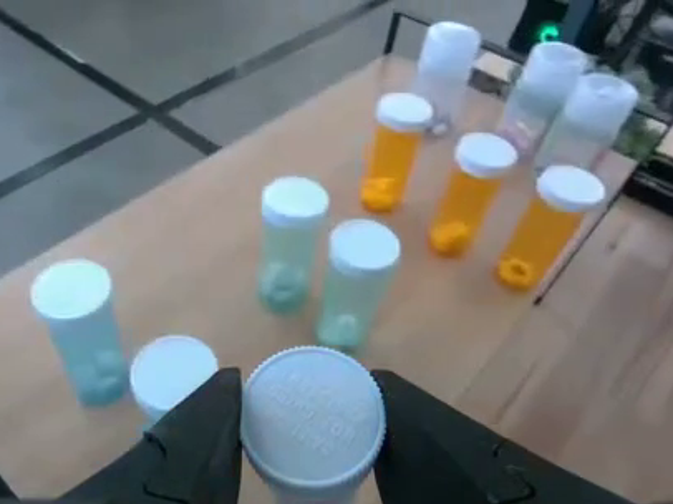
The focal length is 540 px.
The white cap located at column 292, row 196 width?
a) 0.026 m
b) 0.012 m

a

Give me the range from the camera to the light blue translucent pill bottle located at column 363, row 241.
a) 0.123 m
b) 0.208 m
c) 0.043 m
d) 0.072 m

b

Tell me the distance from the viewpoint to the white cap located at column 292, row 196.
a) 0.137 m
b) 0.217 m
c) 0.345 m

b

